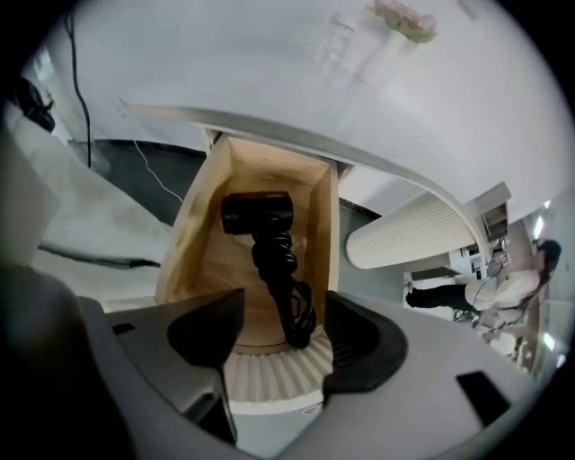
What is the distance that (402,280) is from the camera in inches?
39.07

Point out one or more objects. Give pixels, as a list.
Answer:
- black hair dryer (259, 215)
- open wooden drawer (194, 236)

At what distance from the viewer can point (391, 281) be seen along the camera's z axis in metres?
0.95

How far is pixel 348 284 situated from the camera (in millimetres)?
842

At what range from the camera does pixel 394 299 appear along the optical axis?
0.91 meters
